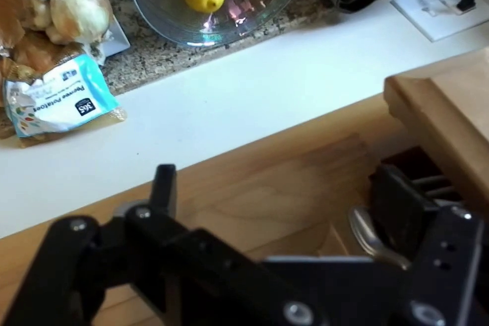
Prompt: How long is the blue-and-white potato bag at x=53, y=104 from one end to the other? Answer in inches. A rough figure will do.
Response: 6

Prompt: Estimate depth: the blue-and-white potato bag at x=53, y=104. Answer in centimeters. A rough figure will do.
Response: 58

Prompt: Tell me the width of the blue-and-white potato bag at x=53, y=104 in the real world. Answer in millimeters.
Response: 98

